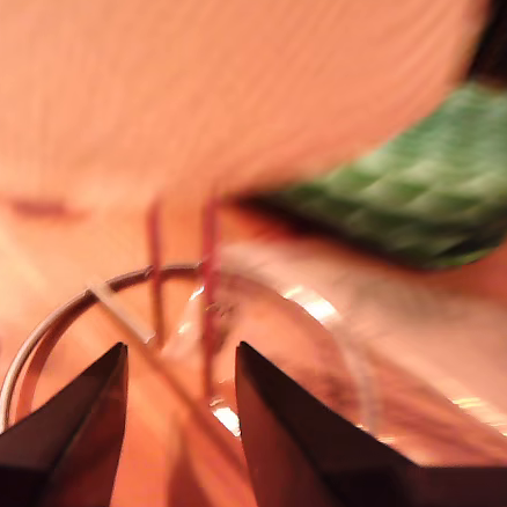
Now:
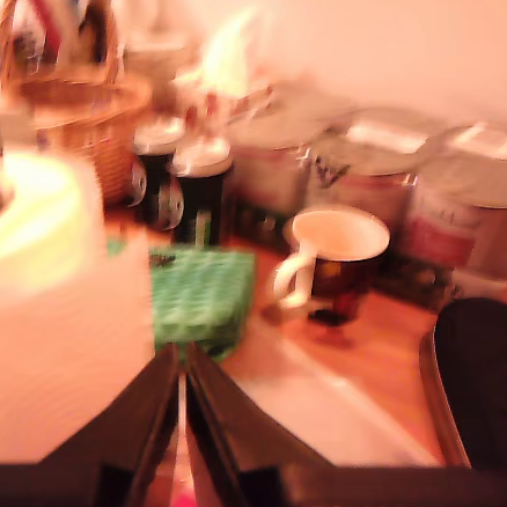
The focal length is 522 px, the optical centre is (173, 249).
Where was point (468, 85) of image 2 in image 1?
out of view
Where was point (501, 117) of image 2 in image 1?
out of view
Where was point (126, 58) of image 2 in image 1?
out of view
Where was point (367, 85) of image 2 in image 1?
out of view
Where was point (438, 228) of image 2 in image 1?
out of view
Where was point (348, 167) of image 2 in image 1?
out of view
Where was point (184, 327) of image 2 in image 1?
[429, 195]
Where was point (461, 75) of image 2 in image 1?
out of view
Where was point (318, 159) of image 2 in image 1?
out of view
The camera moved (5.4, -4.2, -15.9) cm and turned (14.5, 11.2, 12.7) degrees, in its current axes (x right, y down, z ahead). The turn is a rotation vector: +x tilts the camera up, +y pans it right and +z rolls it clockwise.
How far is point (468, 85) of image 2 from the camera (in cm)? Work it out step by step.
In image 1: out of view, so can't triangulate
Estimated depth ≈ 57.6 cm
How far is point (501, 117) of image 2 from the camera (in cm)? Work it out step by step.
In image 1: out of view, so can't triangulate
Estimated depth ≈ 56.9 cm
